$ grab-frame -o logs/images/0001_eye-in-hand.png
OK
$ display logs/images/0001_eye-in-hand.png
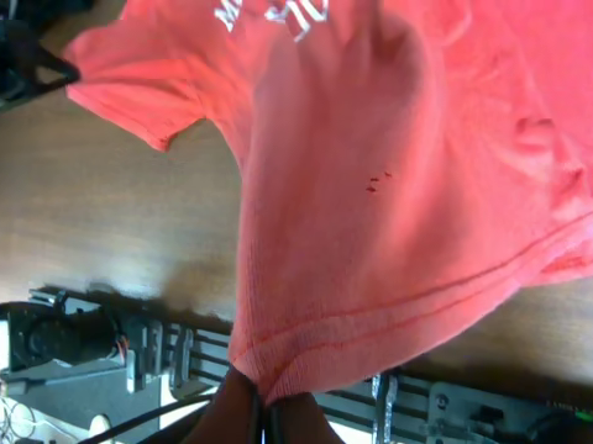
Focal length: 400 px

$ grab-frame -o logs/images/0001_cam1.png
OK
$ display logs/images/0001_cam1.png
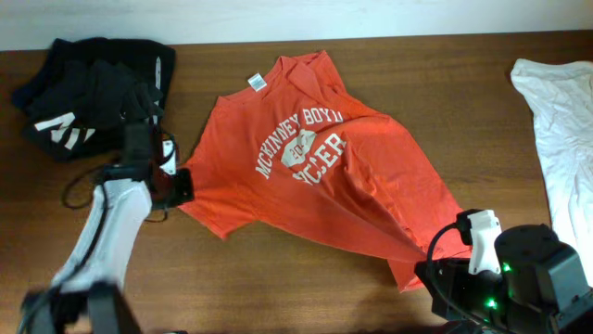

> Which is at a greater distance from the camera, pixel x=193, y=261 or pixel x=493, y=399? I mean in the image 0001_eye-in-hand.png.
pixel x=193, y=261
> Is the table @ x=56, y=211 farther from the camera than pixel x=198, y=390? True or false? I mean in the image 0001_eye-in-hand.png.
true
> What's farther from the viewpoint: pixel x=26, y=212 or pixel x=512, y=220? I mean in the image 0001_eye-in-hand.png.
pixel x=26, y=212
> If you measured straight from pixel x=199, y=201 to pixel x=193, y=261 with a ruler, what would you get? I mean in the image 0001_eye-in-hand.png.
around 0.073 m
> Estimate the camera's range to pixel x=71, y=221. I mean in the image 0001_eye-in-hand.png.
around 0.587 m
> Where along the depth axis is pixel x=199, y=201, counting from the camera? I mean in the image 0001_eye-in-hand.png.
around 0.479 m
